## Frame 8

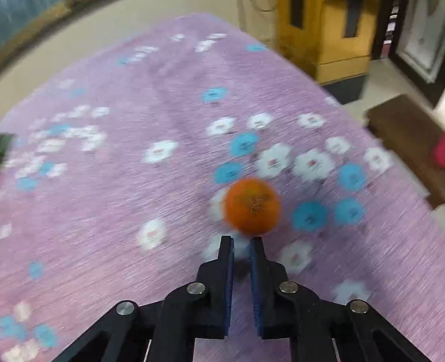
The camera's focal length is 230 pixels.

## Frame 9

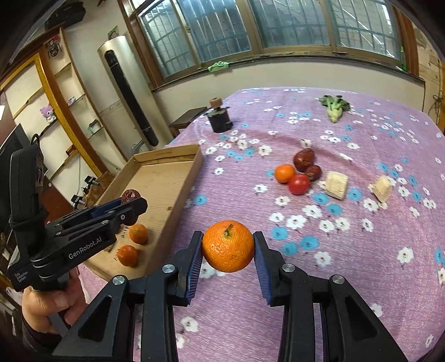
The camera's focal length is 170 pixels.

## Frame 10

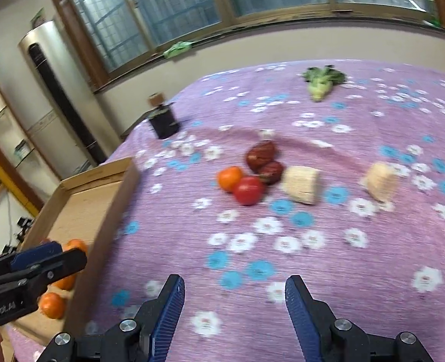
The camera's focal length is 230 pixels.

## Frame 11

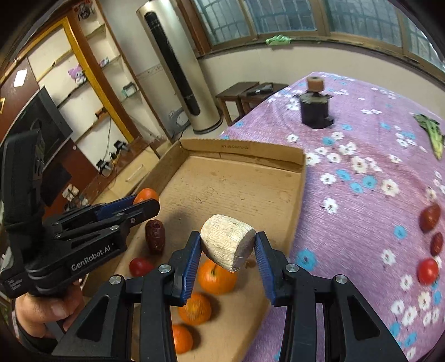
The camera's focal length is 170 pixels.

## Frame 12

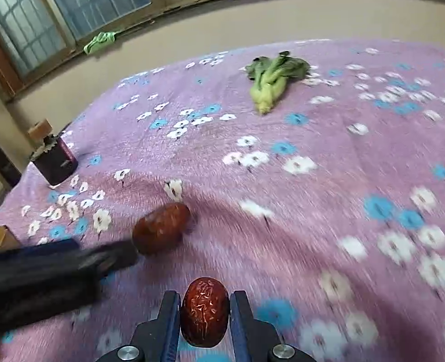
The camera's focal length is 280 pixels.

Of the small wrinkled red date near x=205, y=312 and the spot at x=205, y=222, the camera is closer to the small wrinkled red date near x=205, y=312.
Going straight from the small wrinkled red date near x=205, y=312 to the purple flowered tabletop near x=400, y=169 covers 7.8 in.
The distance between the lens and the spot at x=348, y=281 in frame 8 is 4.2 in.
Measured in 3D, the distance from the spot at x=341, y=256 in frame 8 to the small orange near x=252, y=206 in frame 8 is 2.4 in.
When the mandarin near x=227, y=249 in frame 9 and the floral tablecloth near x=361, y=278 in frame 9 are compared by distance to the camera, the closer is the mandarin.
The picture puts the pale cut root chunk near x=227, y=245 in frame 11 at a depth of 4.0 in.
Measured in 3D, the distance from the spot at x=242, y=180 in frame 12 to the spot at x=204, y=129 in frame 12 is 4.5 in.
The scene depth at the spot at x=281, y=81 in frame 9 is 43.4 in.
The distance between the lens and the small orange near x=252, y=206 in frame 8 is 4.7 in.
